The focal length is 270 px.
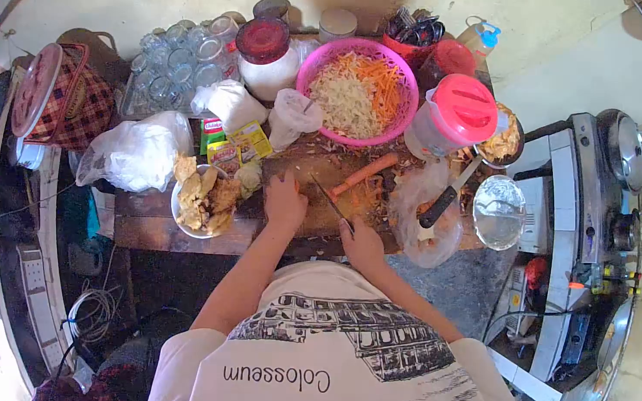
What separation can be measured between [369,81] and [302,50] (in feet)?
0.548

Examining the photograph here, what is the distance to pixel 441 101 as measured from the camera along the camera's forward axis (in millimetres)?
383

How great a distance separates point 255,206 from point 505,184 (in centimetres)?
59.8

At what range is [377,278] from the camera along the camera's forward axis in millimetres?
441

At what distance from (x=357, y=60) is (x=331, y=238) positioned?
41.3 cm

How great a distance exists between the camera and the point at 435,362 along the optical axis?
0.207 metres

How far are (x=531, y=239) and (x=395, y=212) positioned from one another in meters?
1.258

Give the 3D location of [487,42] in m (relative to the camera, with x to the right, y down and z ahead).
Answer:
(0.391, -0.383, 0.461)

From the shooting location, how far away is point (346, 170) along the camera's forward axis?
0.575 meters

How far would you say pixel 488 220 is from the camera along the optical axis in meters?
0.614

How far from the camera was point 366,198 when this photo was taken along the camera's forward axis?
57.6cm

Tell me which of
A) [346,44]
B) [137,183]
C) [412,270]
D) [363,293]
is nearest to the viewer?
[363,293]

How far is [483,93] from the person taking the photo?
1.215 feet

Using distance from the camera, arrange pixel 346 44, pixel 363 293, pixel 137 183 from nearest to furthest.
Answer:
pixel 363 293
pixel 137 183
pixel 346 44

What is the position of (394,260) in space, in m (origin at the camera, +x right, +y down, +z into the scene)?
(0.364, 0.304, 1.278)

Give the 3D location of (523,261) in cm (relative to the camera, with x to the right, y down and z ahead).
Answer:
(121.6, 37.4, 123.7)

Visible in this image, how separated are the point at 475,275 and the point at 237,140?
1.434 metres

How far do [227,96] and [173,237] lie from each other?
13.84 inches

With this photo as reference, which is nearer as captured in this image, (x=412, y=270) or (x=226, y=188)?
(x=226, y=188)

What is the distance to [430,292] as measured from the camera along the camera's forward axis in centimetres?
129.7

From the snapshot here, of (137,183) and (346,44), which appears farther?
(346,44)

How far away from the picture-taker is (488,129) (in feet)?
1.266

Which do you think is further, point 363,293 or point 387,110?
point 387,110
